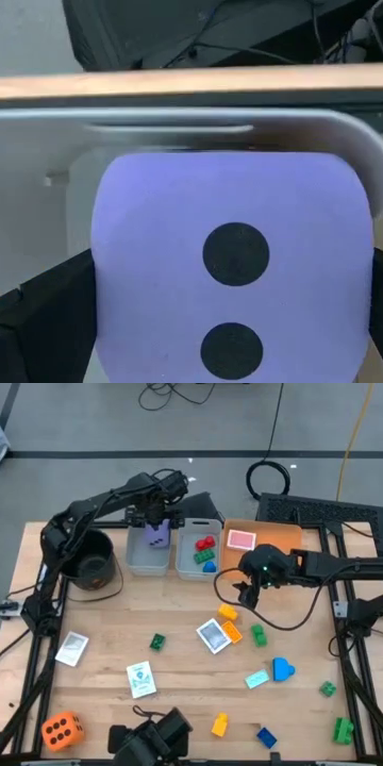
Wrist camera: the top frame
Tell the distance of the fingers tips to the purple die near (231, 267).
I'd put it at 0.02 m.
